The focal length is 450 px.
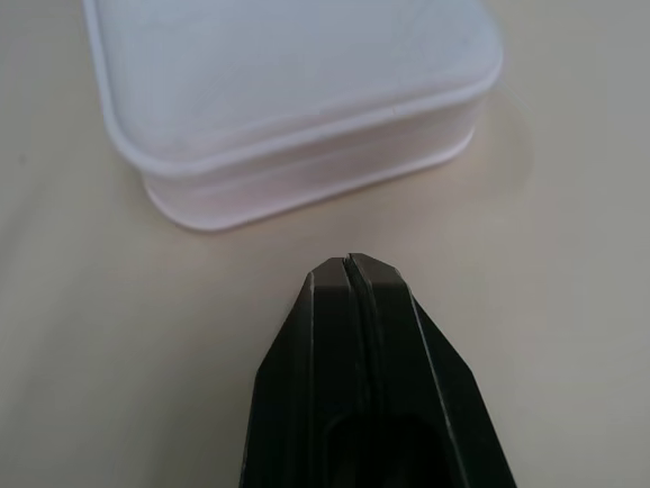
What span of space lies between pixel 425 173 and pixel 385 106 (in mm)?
31

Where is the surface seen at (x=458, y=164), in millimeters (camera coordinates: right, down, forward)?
(37, -22, 122)

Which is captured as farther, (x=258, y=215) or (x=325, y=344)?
(x=258, y=215)

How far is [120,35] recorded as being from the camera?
109mm

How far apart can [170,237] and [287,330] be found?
5.7 centimetres

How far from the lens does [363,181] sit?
11.7 cm

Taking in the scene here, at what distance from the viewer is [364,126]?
0.10 meters

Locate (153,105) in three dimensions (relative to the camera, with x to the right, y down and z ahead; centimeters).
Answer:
(-3.8, -3.1, 9.8)

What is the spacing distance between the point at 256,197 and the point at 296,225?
13 millimetres

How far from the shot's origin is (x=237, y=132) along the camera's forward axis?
0.307 ft

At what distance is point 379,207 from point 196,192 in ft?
0.15

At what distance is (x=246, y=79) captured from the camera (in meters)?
0.10

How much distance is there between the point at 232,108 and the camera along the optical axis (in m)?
0.10

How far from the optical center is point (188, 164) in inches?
3.64

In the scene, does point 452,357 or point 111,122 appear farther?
point 111,122

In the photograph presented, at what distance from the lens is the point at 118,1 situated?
4.54 inches

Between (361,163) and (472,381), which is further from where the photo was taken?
(361,163)

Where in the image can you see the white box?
(298, 96)
